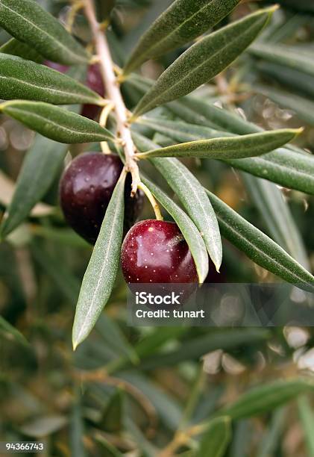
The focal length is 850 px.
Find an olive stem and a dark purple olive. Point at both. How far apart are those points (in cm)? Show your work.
Olive stem: pixel (104, 125), depth ≈ 21.5 cm
Dark purple olive: pixel (94, 193), depth ≈ 20.9 cm
Offset across the image ≈ 1.8 cm
Depth offset = 21.5 - 20.9 = 0.6 cm
Distance = √(offset across the image² + depth offset²) = √(1.8² + 0.6²) = 1.9 cm
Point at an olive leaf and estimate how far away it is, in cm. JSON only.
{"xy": [101, 267], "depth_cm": 18.1}
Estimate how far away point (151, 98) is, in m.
0.206
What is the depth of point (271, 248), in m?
0.183
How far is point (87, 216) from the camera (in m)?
0.210
